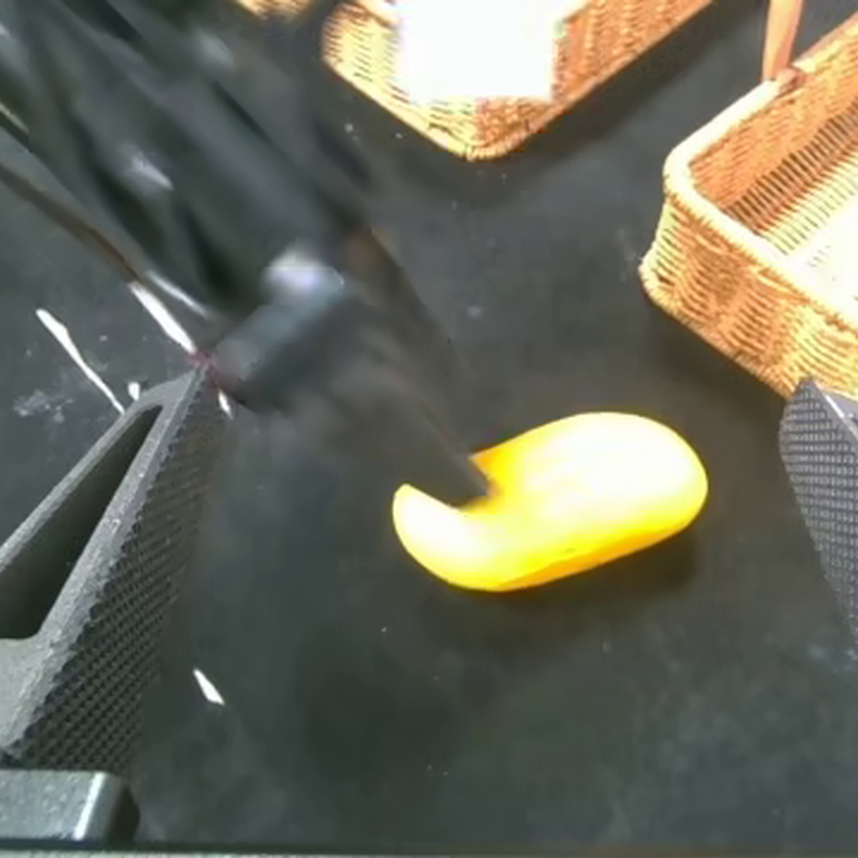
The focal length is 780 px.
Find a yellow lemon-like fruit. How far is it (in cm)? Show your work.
Location: (599, 477)
Endpoints: (414, 556), (690, 449)
Apparent span = √((690 - 414)² + (556 - 449)²) = 296 px
True span ≈ 11.5 cm
Depth = focal length · true span / apparent span = 780 · 11.5 / 296 = 30.3 cm
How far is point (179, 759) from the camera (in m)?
0.291
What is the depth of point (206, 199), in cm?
20.8
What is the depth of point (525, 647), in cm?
30.5
